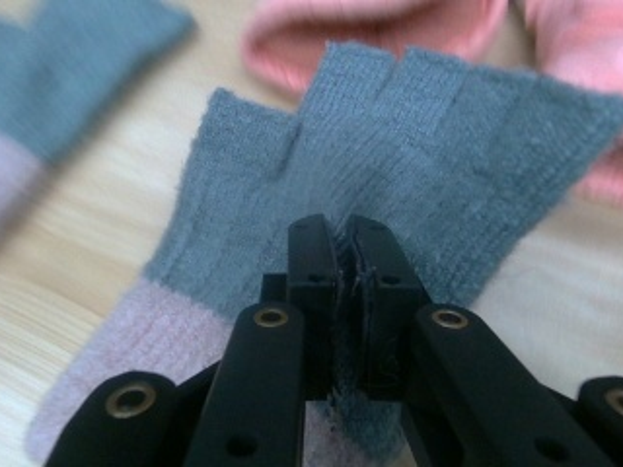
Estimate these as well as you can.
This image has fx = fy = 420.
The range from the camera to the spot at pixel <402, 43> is 6.6 in.
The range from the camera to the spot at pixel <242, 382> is 2.2 in.
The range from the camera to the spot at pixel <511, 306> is 5.9 in.
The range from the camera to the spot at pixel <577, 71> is 5.6 in.
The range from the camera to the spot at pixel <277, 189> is 4.3 in.
